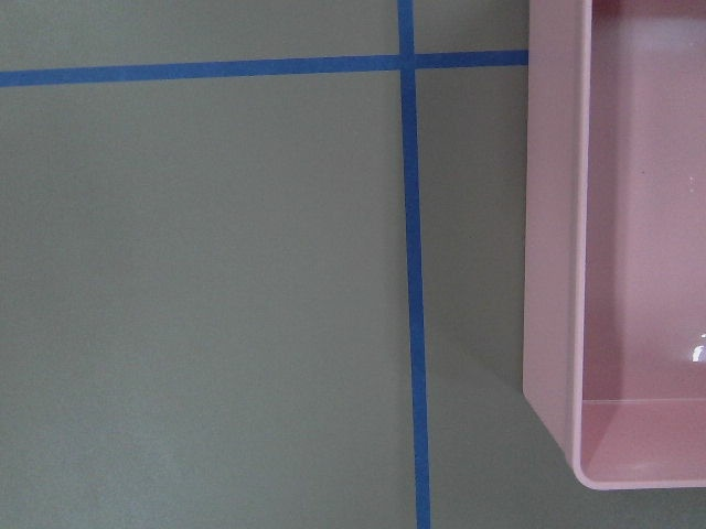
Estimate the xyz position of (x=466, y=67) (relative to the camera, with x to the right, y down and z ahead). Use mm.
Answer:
(75, -134, 343)

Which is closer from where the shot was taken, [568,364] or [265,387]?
[568,364]

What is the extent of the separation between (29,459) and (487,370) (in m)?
0.332

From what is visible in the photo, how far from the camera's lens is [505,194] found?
351 millimetres

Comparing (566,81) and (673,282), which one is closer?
(566,81)

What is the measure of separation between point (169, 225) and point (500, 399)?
26.1cm

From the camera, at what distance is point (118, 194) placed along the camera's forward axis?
0.347 meters

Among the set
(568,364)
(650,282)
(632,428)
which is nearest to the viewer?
(568,364)

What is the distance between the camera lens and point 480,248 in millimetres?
354

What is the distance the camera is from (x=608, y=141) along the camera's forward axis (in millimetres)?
345

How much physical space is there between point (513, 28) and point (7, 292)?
0.388 metres

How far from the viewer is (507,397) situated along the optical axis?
36.4 cm

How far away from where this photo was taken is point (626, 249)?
1.155 feet

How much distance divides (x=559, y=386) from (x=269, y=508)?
0.732 feet

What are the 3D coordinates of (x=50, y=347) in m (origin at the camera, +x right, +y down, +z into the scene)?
(-0.211, 0.056, 0.357)

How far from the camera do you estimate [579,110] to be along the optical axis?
0.250 m

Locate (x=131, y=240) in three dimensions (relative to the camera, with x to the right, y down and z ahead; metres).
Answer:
(-0.151, -0.018, 0.351)

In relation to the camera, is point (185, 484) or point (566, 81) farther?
point (185, 484)

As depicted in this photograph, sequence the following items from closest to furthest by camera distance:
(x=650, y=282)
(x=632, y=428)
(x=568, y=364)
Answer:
(x=568, y=364), (x=632, y=428), (x=650, y=282)

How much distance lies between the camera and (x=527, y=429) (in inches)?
14.44

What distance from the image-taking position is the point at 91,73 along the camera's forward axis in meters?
0.340

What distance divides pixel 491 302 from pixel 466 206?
0.069 meters

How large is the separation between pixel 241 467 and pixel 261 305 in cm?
11.8
